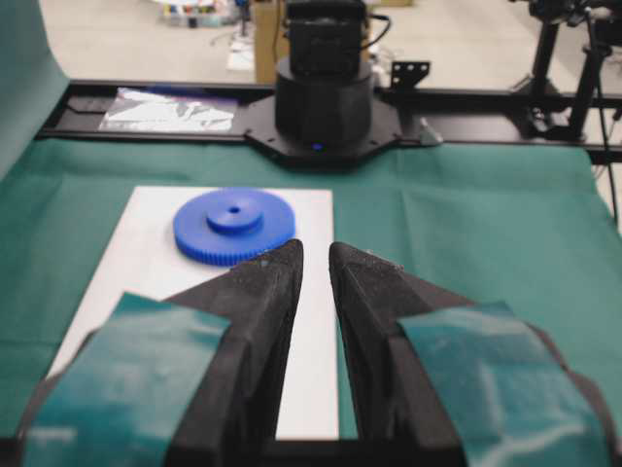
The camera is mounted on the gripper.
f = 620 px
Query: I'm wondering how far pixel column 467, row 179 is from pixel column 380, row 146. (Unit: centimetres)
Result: 11.0 cm
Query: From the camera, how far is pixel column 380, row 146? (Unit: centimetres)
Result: 74.4 cm
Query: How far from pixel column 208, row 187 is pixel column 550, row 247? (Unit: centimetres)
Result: 37.3 cm
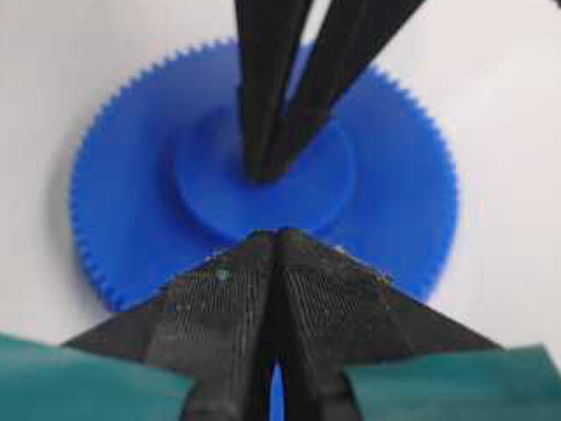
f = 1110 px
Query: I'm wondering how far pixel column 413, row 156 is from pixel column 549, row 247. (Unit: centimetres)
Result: 5.2 cm
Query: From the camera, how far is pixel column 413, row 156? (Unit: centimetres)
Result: 35.7 cm
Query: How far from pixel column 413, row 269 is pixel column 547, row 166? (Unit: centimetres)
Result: 7.1 cm
